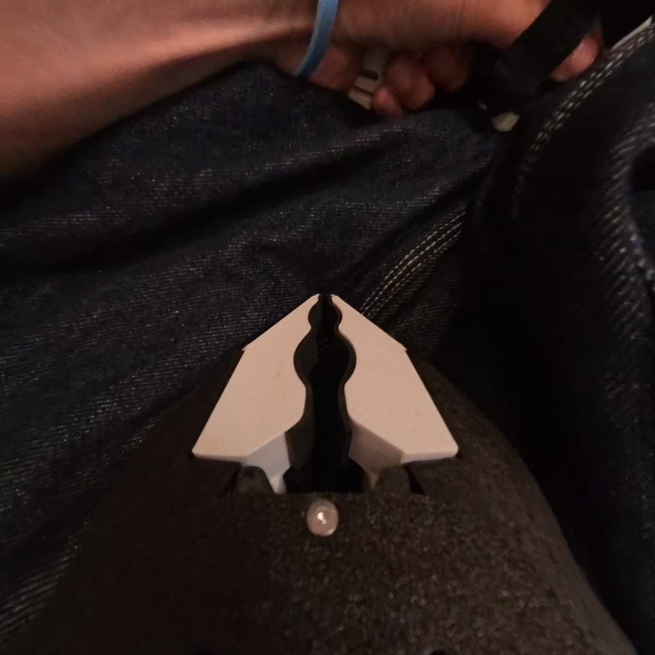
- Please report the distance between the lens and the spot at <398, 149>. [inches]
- ~5.6 inches
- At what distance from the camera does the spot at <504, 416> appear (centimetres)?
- ~11.2 centimetres
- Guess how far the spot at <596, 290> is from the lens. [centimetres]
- ~7.8 centimetres
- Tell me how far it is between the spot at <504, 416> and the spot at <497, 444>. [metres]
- ~0.056 metres
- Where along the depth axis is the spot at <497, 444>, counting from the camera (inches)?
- ~2.6 inches
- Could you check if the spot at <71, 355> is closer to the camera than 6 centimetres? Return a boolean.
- false
